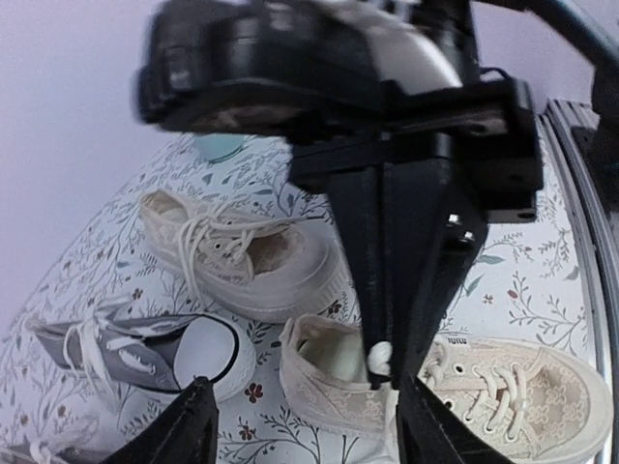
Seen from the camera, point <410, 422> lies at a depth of 82 mm.
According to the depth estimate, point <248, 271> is 284 mm from the camera.
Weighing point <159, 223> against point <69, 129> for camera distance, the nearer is point <159, 223>.
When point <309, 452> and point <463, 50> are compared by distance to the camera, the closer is point <463, 50>.
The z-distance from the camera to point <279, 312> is 275 mm.
